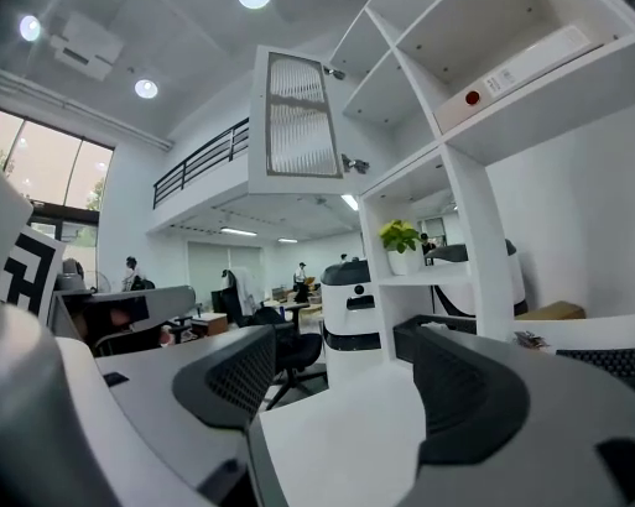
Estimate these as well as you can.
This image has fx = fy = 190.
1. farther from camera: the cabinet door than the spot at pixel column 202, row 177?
No.
